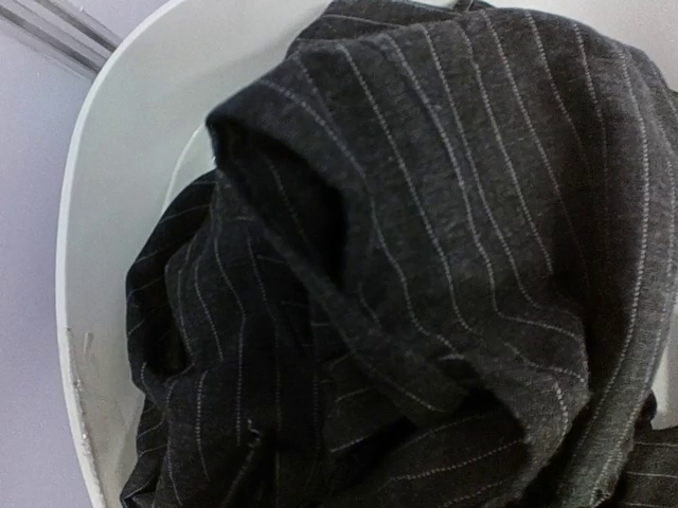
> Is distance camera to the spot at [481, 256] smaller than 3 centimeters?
nope
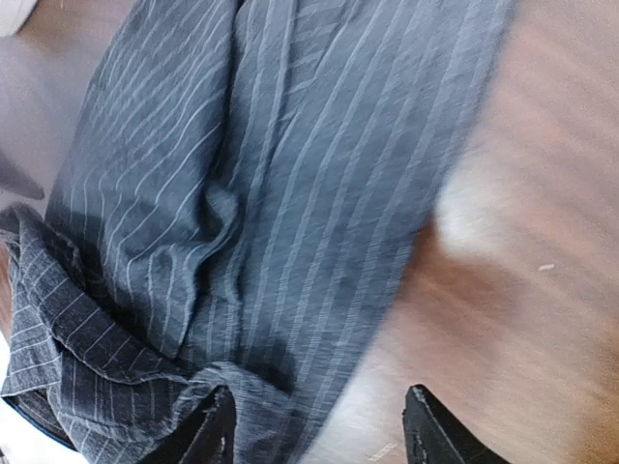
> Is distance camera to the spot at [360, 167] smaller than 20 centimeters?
yep
